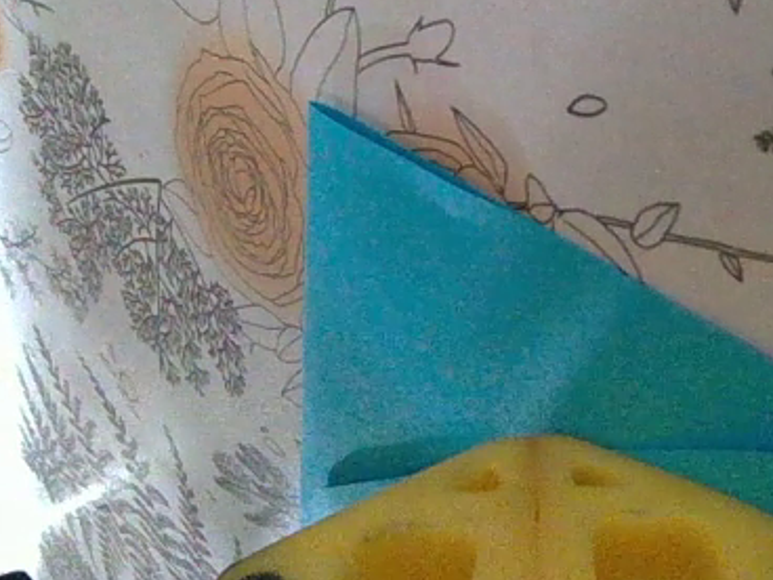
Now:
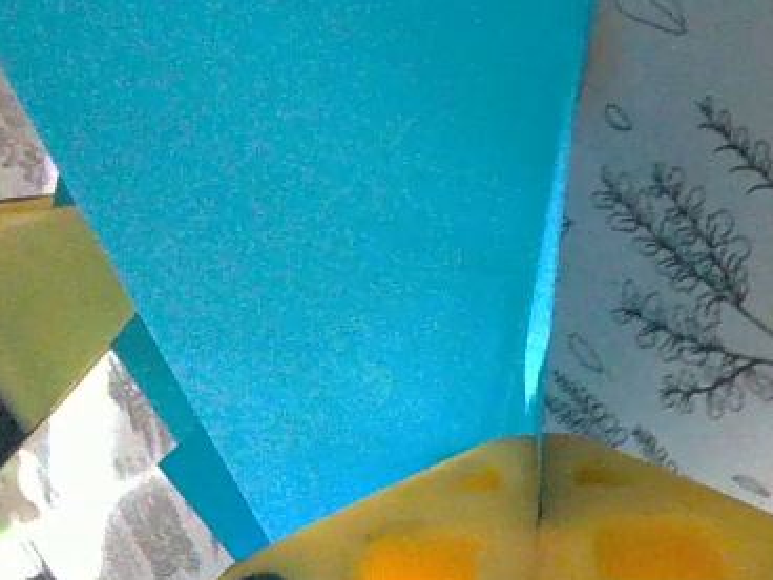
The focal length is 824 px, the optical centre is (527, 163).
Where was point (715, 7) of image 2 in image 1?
[687, 283]
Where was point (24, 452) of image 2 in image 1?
out of view
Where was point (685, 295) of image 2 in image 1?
out of view
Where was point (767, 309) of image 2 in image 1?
out of view
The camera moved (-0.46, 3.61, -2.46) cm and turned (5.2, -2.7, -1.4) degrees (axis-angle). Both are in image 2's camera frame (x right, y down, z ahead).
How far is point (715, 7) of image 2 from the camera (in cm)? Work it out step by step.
Same point in image 1: (687, 283)
Lens distortion: small
Without the rotation = (687, 283) rotated by (-5.2, 2.7, 1.4) degrees = (727, 367)
Parallax in y = 367 − 7 = 360 px
Pixels from centre = 367 − 163 = 204 px
Depth = (focal length × move down − pixels from centre × move ahead) ÷ parallax = (824 × 3.61 − 204 × (-2.46)) ÷ 360 = (2974.64 − (-501.84)) ÷ 360 = 3476.48 ÷ 360 = 9.7 cm
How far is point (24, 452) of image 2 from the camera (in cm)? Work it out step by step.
Same point in image 1: out of view, so can't triangulate
Depth ≈ 42.5 cm
